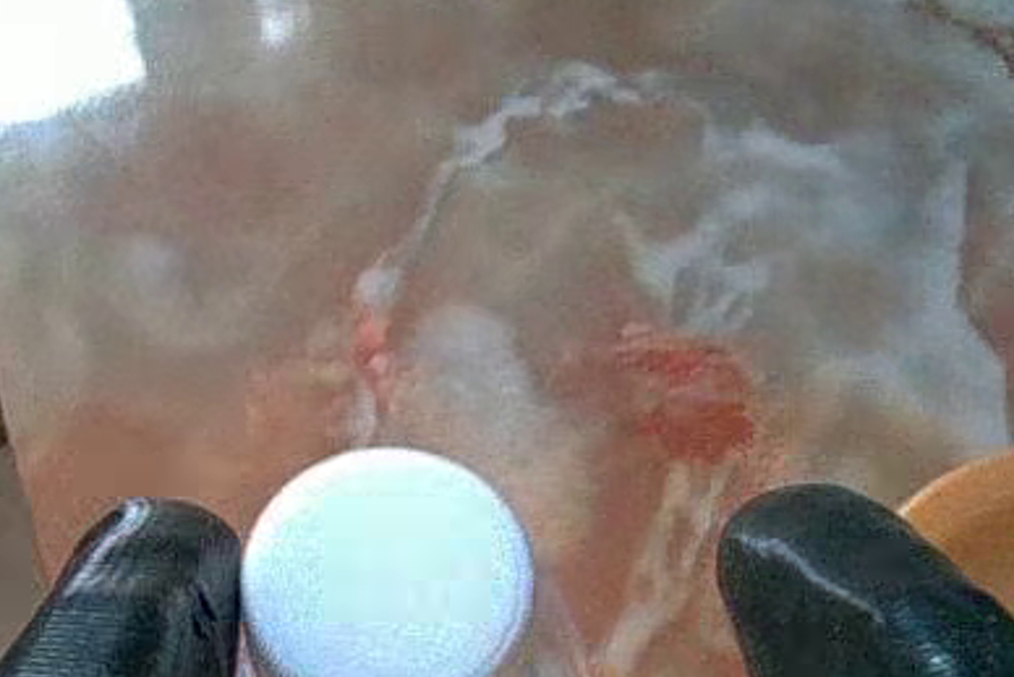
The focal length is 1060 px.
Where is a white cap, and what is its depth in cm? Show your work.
Location: (388, 586)
Edge pixels: (244, 611), (531, 611)
Size in pixels = 531 - 244 = 287 px
Physical size: about 2.6 cm
Depth = focal length * physical size / size in pixels = 1060 * 2.6 / 287 = 9.6 cm
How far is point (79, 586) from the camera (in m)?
0.08
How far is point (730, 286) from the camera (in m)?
0.29
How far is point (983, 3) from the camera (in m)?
0.34
